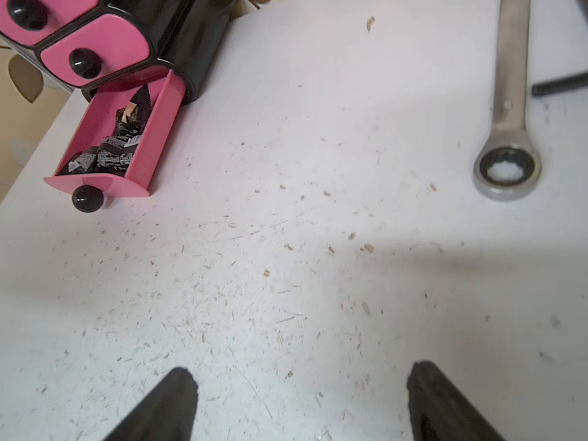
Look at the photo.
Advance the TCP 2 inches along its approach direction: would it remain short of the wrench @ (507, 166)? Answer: yes
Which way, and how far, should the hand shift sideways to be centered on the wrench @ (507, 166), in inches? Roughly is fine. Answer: right by 5 inches
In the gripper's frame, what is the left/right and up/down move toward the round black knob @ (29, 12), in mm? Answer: left by 267 millimeters; up by 123 millimeters
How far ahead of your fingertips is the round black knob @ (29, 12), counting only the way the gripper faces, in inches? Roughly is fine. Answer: around 11 inches
